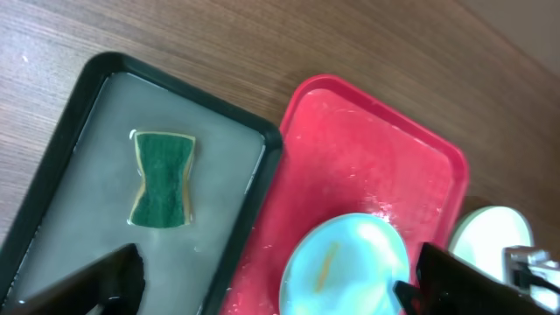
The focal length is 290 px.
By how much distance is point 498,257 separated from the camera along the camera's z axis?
1.527ft

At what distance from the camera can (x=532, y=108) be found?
1.588ft

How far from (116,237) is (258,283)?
160 millimetres

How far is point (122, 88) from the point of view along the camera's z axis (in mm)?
272

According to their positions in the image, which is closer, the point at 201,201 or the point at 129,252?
the point at 129,252

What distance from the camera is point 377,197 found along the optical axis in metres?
0.38

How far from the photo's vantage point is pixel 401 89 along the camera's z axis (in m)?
0.39

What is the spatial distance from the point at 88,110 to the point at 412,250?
1.415 feet

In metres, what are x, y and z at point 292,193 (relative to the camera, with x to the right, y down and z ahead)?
(0.014, 0.043, 0.338)

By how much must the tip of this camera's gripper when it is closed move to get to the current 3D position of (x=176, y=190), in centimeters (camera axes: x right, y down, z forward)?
(-9.9, -0.3, 17.5)

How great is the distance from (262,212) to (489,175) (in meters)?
0.38

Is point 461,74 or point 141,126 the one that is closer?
point 141,126

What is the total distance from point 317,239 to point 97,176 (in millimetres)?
245

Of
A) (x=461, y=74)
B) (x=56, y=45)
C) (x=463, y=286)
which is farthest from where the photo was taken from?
(x=461, y=74)

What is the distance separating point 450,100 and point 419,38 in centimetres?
10.3

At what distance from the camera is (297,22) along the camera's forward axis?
13.09 inches

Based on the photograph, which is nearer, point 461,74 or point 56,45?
point 56,45

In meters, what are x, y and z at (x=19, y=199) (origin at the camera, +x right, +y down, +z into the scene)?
(-0.235, 0.038, 0.252)

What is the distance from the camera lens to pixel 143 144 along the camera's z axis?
0.844 feet

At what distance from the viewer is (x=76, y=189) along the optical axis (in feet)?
0.87

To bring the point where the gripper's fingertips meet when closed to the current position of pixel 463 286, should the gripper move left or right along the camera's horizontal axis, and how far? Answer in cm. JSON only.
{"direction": "right", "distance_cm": 4.6}

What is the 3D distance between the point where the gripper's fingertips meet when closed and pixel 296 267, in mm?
259

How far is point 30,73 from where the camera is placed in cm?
25.1

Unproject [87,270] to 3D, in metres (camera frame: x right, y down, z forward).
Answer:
(-0.050, 0.029, 0.073)

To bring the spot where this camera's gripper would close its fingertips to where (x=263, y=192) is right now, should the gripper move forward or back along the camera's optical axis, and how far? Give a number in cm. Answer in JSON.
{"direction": "forward", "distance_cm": 20.6}

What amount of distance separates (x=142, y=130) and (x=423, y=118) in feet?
1.19

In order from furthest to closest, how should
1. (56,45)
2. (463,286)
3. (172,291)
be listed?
(172,291), (56,45), (463,286)
